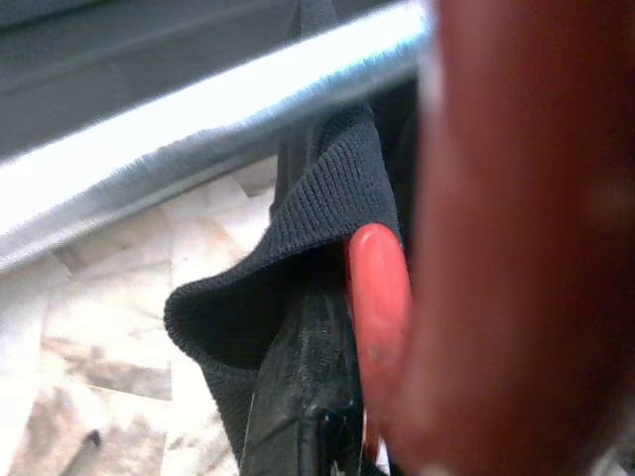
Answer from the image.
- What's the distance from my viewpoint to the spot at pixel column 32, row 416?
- 86.4 cm
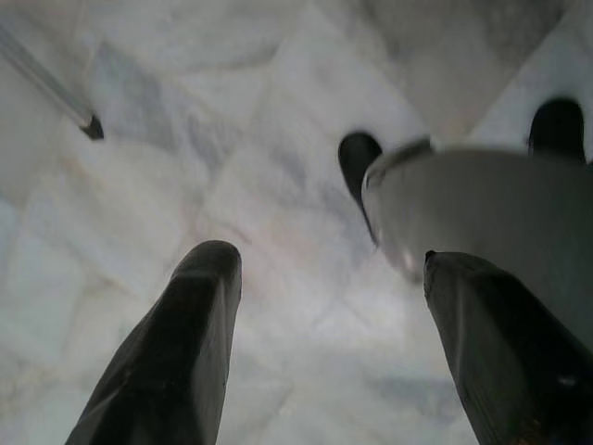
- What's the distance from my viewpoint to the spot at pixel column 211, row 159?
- 61.8 cm
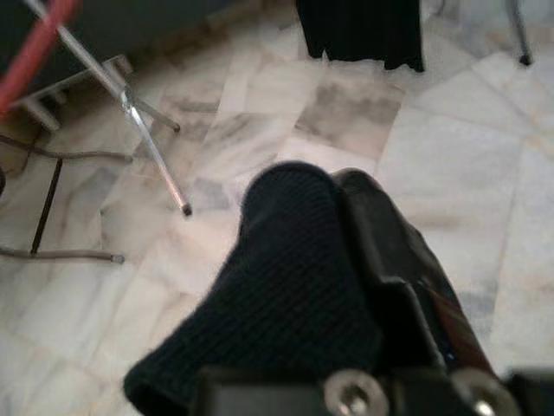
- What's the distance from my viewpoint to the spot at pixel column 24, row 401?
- 87.7 cm
